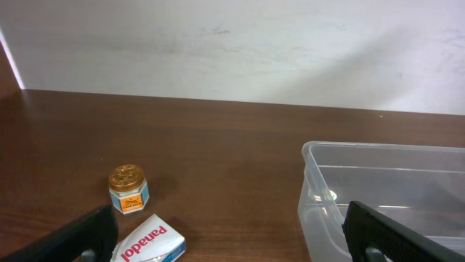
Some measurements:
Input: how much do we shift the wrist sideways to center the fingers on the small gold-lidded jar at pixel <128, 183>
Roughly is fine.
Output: Around 12cm left.
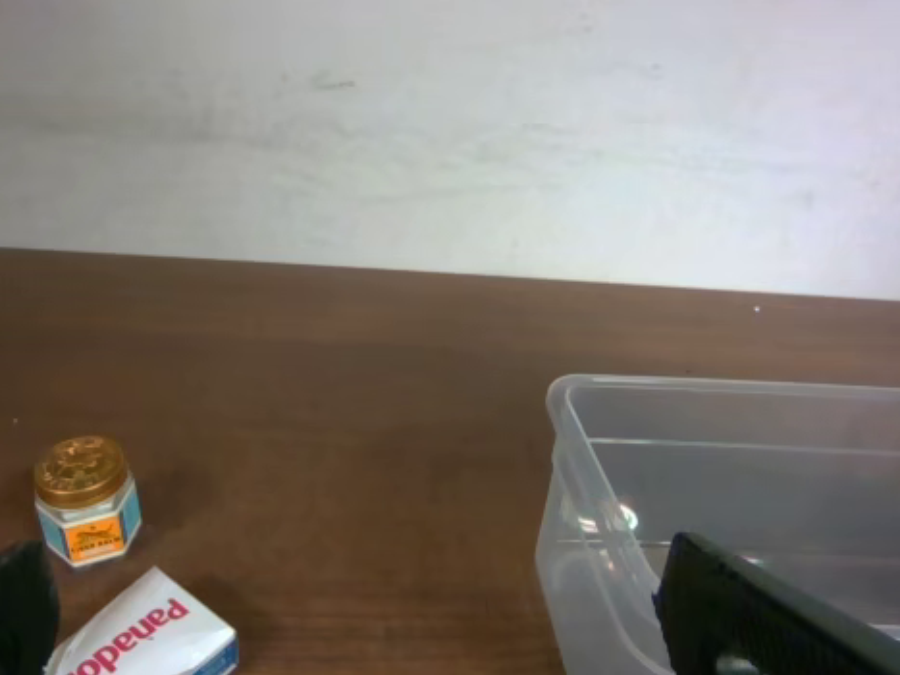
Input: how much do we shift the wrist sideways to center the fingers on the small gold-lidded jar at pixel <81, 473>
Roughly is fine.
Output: Around 12cm left.
